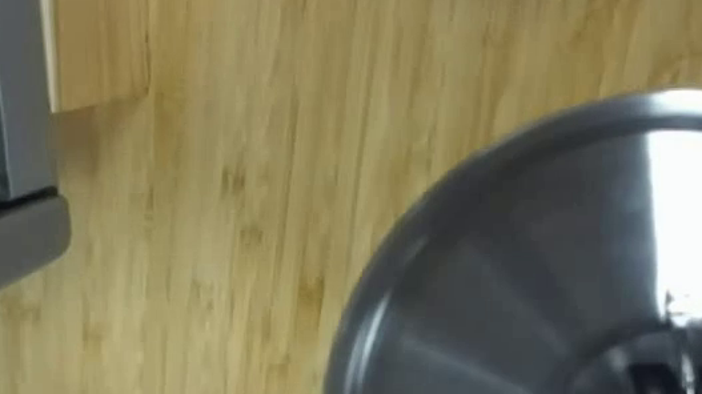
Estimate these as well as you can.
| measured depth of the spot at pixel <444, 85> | 327 mm |
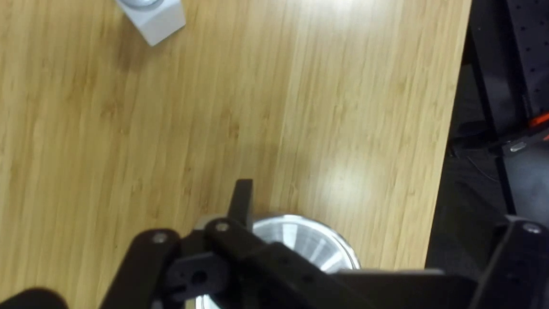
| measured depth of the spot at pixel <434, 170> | 318 mm |
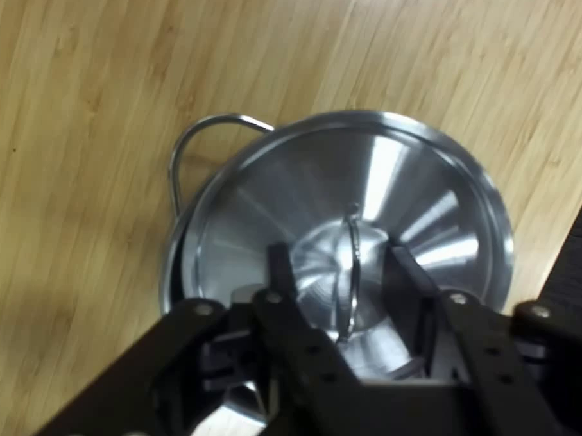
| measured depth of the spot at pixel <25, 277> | 210 mm |
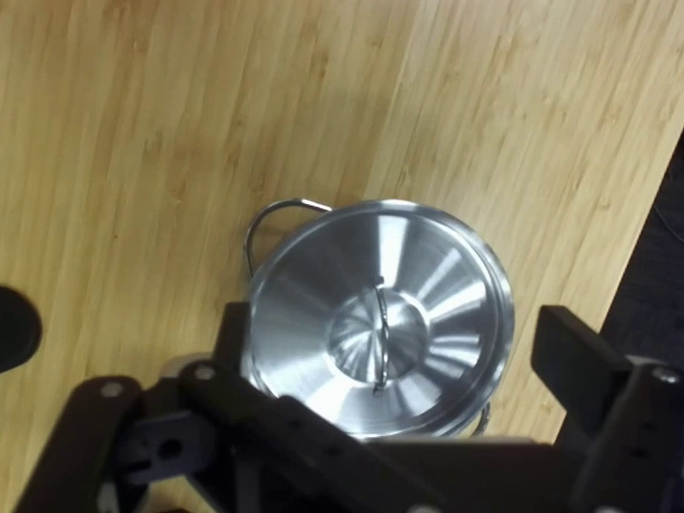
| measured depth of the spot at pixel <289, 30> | 250 mm |
